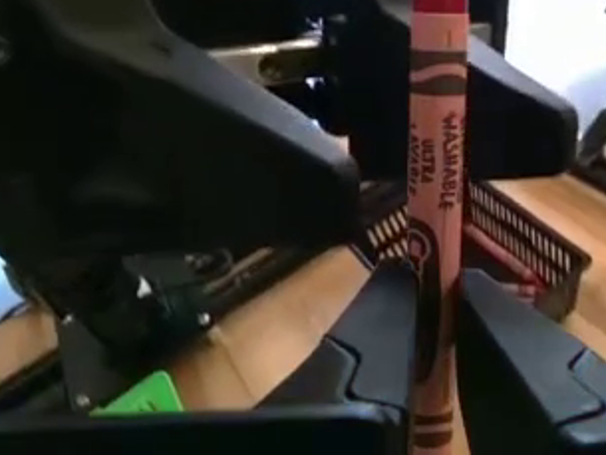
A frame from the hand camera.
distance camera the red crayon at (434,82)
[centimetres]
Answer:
Around 8.8 centimetres
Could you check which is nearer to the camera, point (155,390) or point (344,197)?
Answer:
Point (344,197)
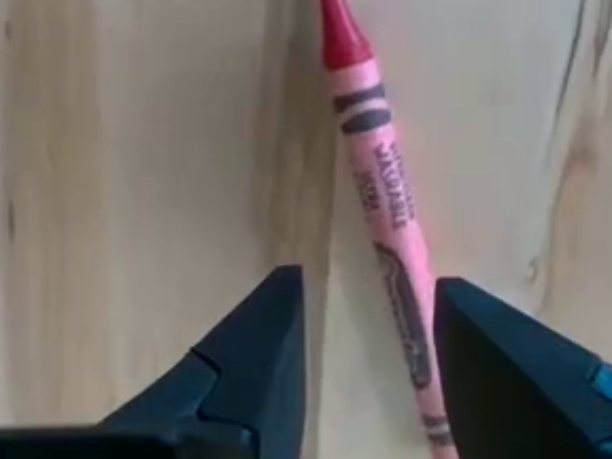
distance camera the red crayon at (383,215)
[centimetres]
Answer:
Around 11.9 centimetres
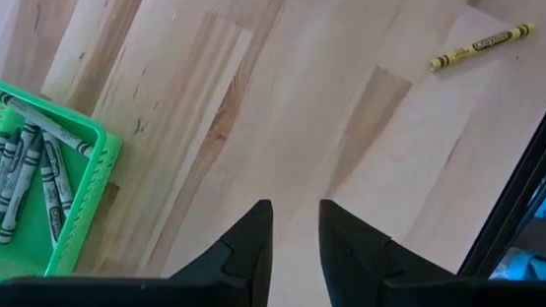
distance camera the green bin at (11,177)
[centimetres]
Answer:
Around 24.0 centimetres
